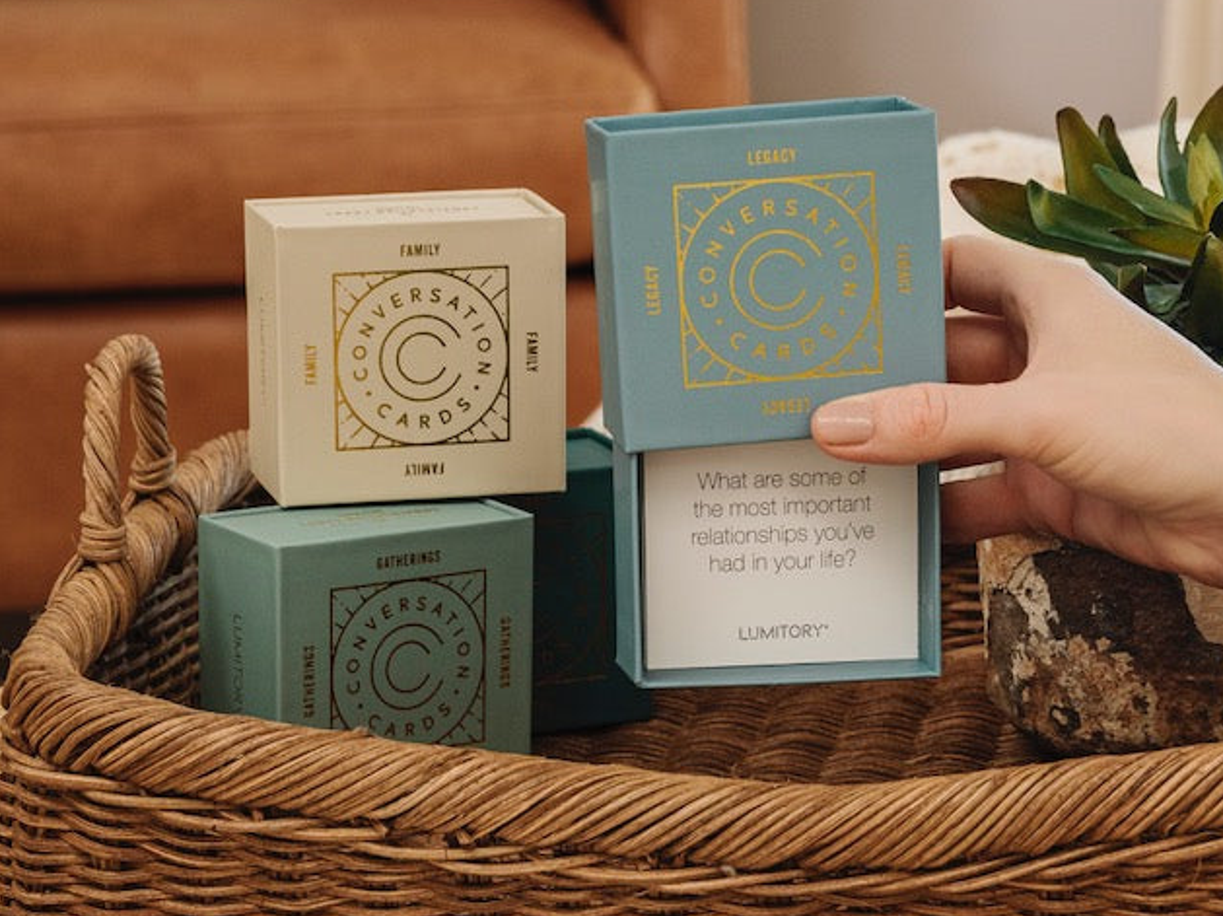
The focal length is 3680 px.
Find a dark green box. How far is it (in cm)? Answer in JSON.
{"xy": [370, 619], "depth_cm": 99.4}
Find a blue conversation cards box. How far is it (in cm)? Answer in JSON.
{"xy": [763, 265], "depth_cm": 92.4}
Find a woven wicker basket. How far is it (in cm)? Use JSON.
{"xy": [786, 813], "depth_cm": 90.1}
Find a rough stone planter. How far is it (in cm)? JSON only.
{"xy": [1206, 638], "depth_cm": 97.4}
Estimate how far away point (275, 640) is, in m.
0.981
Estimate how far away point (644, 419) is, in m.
0.929
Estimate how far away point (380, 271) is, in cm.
100.8
